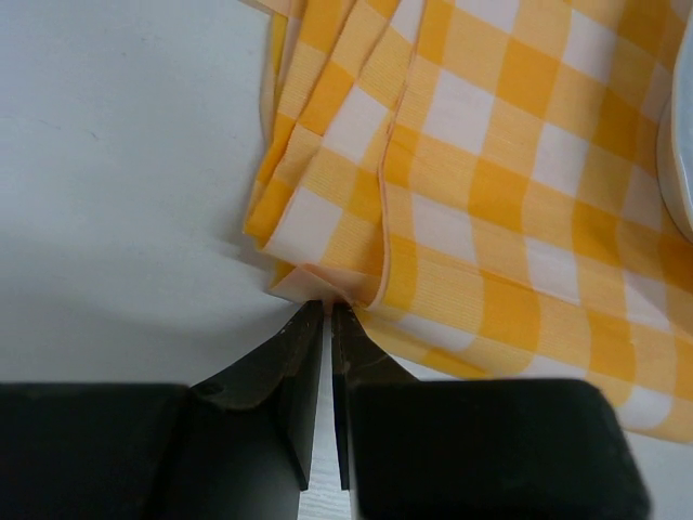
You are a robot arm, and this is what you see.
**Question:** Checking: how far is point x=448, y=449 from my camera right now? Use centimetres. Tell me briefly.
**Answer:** About 3.1 centimeters.

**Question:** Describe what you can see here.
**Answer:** A dark two-fingered gripper is at the edge of a folded yellow and white checked cloth on a pale surface, with part of a pale rounded object at the right.

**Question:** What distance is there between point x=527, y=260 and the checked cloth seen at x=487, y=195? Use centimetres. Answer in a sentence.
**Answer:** They're about 3.0 centimeters apart.

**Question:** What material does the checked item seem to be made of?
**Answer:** Woven fabric

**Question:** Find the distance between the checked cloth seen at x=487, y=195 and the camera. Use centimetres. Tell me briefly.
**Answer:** Roughly 16.6 centimeters.

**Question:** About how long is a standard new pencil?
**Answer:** A standard new pencil is about 19 centimetres long.

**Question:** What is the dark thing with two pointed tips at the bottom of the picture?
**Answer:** A robot gripper

